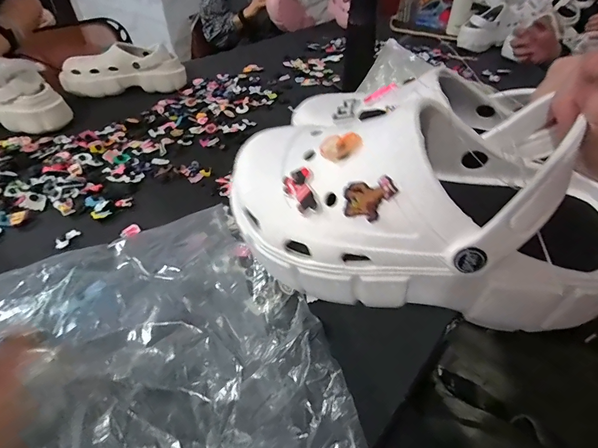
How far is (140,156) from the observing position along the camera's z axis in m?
0.675

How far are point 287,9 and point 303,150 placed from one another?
1.337 metres

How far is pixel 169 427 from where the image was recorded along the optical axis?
0.785 ft

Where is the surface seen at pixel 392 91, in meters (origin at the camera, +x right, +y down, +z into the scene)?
(0.077, -0.108, 0.286)

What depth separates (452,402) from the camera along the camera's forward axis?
92.0 centimetres

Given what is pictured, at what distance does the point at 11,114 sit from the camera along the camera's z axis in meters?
0.712

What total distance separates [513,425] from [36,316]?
0.959 meters

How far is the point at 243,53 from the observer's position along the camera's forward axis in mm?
1223

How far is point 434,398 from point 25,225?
3.243ft

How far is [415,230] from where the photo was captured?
18.7 centimetres

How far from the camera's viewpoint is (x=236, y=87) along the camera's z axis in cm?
91.7

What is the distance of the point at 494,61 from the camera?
43.88 inches

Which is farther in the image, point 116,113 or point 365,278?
point 116,113

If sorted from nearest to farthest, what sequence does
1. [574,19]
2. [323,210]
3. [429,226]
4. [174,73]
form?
[429,226]
[323,210]
[174,73]
[574,19]

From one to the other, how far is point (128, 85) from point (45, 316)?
30.09 inches

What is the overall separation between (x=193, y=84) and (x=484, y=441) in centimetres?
107.9

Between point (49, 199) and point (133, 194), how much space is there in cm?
12.2

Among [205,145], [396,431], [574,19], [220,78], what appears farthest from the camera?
[574,19]

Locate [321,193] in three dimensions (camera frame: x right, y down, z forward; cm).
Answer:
(1.4, -1.8, 20.9)

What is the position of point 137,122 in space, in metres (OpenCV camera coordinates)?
(-0.333, -0.211, 0.756)

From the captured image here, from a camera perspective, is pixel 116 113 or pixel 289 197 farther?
pixel 116 113

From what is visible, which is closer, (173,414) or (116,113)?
(173,414)

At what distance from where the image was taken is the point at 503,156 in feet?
0.695
